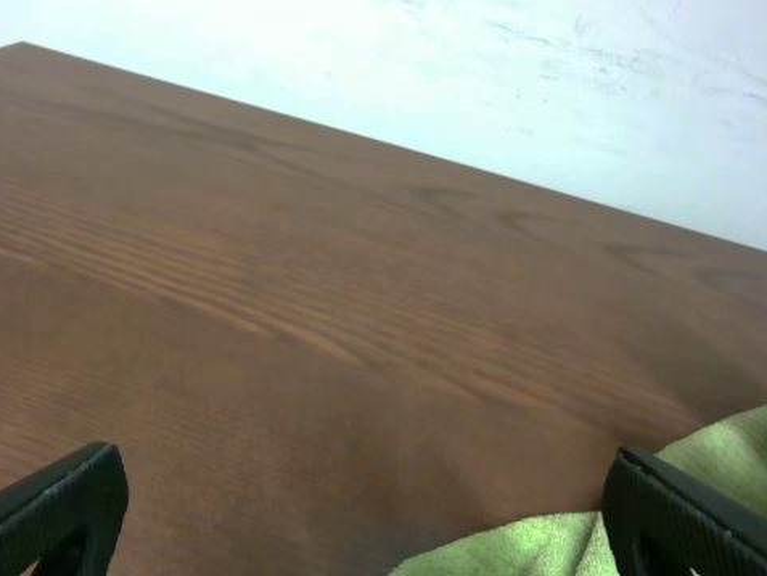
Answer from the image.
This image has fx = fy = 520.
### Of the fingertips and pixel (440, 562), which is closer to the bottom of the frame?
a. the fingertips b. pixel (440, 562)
b

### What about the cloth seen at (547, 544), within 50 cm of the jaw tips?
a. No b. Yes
b

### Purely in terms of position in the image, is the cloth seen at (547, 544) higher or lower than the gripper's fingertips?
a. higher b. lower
b

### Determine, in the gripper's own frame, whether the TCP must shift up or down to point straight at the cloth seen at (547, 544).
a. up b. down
b

